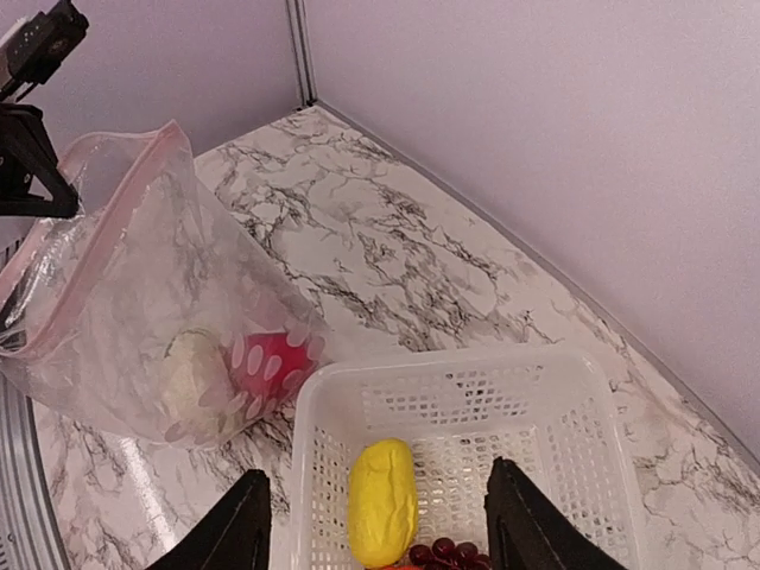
<question>Relative to where the hand is now, is the basket located at (534, 406) left or right?</question>
<answer>right</answer>
<question>Guess how far the basket located at (534, 406) is from the lens. Give it in centimeters.</question>
<answer>36.1 cm</answer>
